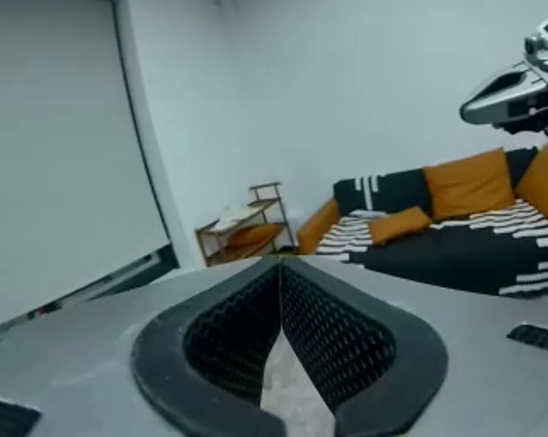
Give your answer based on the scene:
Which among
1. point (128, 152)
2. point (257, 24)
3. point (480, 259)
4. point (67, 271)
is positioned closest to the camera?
point (480, 259)

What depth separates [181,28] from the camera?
157.5 centimetres

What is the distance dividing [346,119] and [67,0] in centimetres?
226.6

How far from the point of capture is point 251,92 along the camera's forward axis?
2151 mm

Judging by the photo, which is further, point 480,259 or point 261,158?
point 261,158

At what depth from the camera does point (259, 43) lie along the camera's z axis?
1888 millimetres

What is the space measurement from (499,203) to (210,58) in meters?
2.38

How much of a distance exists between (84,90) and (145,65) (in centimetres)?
44.8

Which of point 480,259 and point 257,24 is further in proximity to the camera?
point 257,24

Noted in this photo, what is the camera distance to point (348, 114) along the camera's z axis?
1.81m

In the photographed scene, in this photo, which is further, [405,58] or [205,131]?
[205,131]

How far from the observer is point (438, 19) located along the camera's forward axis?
1156 mm

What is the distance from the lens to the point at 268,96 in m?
2.08

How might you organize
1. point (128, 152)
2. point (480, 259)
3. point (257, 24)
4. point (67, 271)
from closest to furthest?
point (480, 259) < point (67, 271) < point (128, 152) < point (257, 24)

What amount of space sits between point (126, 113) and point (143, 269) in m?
1.20

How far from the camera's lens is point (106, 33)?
1.30m

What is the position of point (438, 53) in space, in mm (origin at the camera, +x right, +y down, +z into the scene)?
(1114, -1003, 1275)

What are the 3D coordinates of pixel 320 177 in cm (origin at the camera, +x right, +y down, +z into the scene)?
(40.3, -33.8, 218.1)

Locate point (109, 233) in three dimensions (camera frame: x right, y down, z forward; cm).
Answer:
(-104.2, 15.3, 154.1)

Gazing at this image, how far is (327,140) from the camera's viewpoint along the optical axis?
199.3cm

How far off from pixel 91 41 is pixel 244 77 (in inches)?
53.14

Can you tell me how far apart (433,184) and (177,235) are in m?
1.79

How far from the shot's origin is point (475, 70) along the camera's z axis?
1209 millimetres
